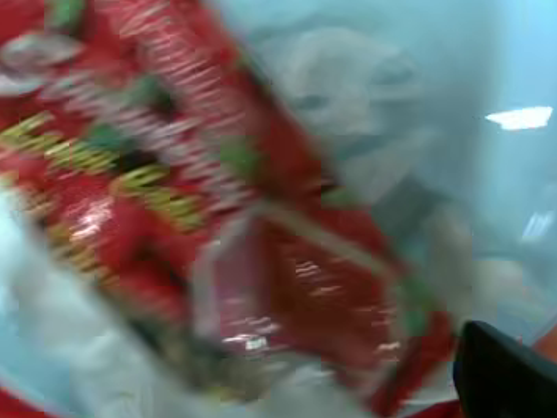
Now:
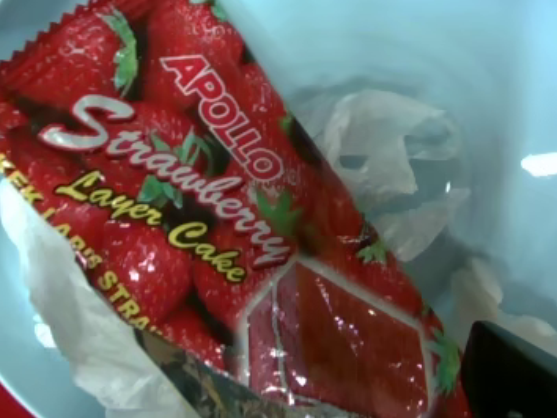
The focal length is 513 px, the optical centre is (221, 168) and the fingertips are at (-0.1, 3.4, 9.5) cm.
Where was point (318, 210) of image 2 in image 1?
[277, 154]
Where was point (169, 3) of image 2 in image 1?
out of view
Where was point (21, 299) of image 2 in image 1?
out of view
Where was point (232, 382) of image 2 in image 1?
[191, 339]
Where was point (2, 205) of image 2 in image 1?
out of view
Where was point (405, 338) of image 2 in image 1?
[371, 283]
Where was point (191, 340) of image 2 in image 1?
[148, 292]
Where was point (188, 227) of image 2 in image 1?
[139, 173]
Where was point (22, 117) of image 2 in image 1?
out of view
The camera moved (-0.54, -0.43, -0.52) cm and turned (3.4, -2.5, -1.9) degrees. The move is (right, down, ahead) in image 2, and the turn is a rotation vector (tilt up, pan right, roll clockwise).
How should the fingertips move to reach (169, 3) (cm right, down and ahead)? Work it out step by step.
Same point in image 1: out of view, so can't triangulate
Depth by eye ≈ 10.5 cm
Right of the camera = (x − centre x) × depth / focal length = (169 − 221) × 10.5 / 513 = -1.1 cm
Down from the camera = (y − centre y) × depth / focal length = (3 − 168) × 10.5 / 513 = -3.4 cm
Offset = (right, down, depth) − fingertips = (-1.1, -3.4, 10.5) − (-0.1, 3.4, 9.5) = (-1.0, -6.8, 1.0) cm
Is that point where the fingertips would close? no
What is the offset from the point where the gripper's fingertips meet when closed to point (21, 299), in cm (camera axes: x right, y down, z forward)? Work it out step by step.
Same point in image 1: out of view, so can't triangulate
Depth by eye ≈ 13.2 cm
Right of the camera = (x − centre x) × depth / focal length = (21 − 221) × 13.2 / 513 = -5.1 cm
Down from the camera = (y − centre y) × depth / focal length = (299 − 168) × 13.2 / 513 = 3.4 cm
Offset = (right, down, depth) − fingertips = (-5.1, 3.4, 13.2) − (-0.1, 3.4, 9.5) = (-5.0, 0.0, 3.7) cm
Is that point where the fingertips would close? no
